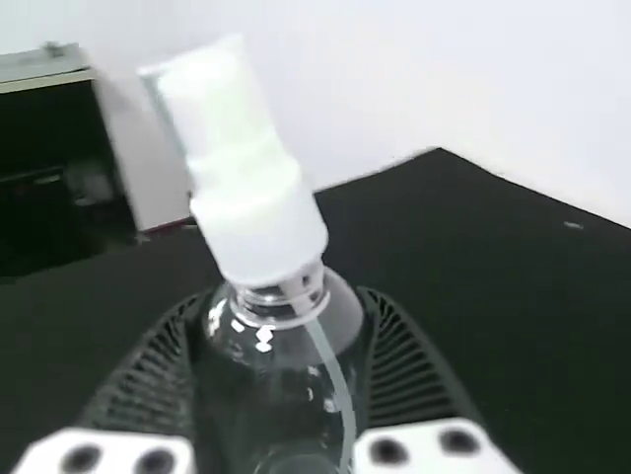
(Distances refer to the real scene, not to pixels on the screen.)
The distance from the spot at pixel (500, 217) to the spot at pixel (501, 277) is 83 millimetres.
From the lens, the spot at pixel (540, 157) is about 444 millimetres away.
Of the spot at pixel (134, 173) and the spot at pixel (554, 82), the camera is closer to the spot at pixel (554, 82).
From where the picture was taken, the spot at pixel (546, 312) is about 291 millimetres away.
